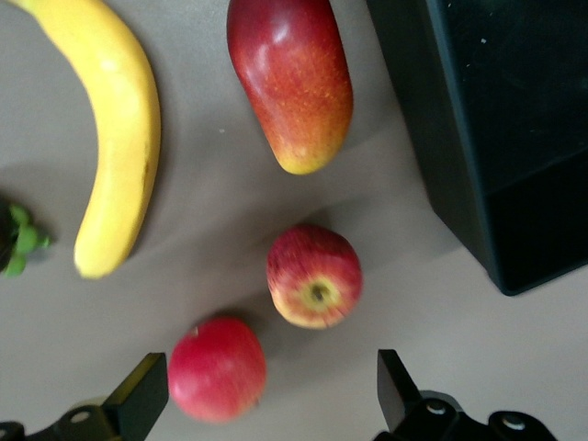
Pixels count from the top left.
[request] If the plain red crowned fruit at pixel (218, 368) is nudged a bit to the left in the camera view, does the horizontal gap between it and the apple shrink? Format: JSON
[reply] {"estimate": "no"}
[request] On a mirror-reversed display of this view, which side of the apple would the plain red crowned fruit at pixel (218, 368) show up on, right or left? Format: JSON
[reply] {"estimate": "right"}
[request] Which of the apple or the plain red crowned fruit at pixel (218, 368) sits with a smaller gap to the image's upper border? Format: JSON
[reply] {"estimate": "the apple"}
